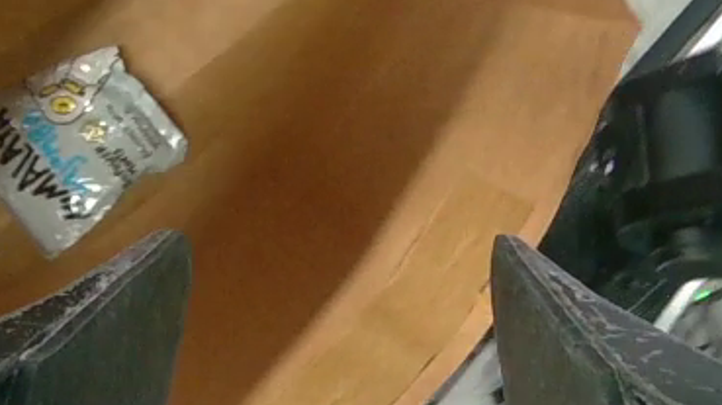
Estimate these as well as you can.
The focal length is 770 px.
How far back from the lens is the bag near (335, 40), in inches?
17.5
I'm aiming for the bag near (335, 40): left or right from here?
left
